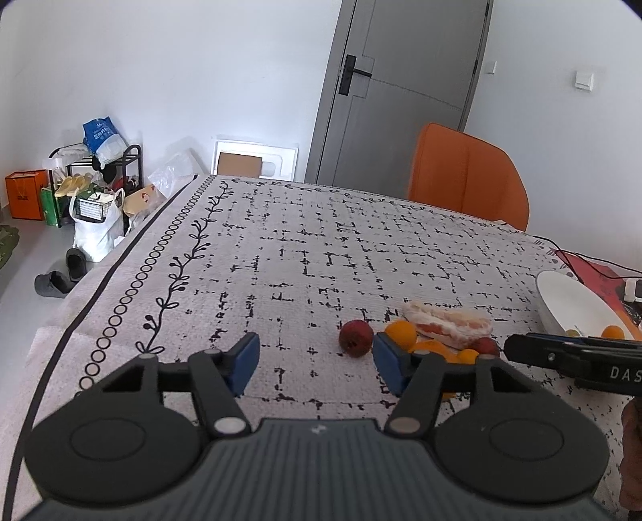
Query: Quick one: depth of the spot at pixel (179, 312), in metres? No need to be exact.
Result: 0.19 metres
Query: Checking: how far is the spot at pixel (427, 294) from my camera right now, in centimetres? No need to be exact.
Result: 27 centimetres
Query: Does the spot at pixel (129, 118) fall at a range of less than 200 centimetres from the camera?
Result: yes
